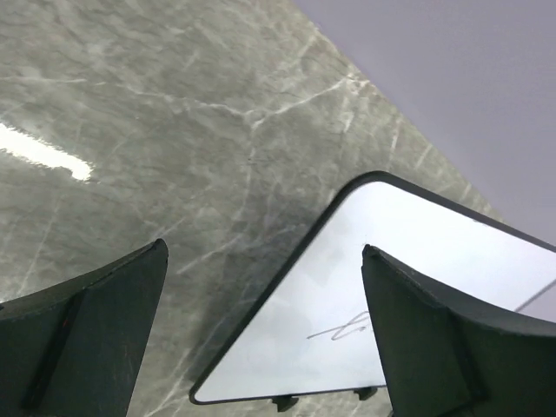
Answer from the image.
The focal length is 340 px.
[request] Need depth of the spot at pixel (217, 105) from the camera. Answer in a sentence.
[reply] From the viewpoint of this photo, the spot at pixel (217, 105) is 35.9 centimetres away.
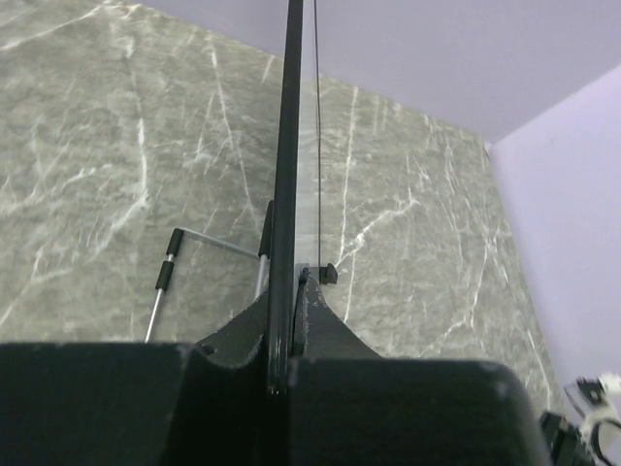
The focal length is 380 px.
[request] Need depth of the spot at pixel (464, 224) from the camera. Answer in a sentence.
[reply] From the viewpoint of this photo, the spot at pixel (464, 224) is 63.0 centimetres away.
